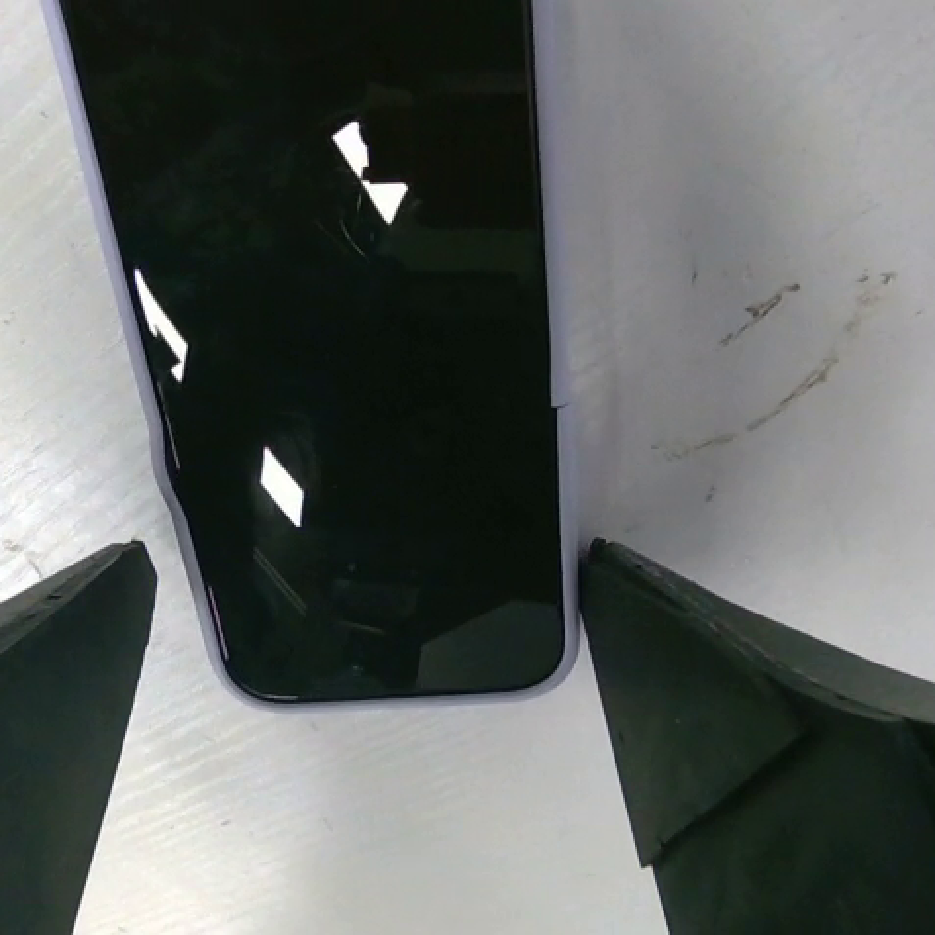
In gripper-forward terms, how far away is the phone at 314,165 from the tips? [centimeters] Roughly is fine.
~3 centimeters
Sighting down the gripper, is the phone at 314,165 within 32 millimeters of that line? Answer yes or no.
no
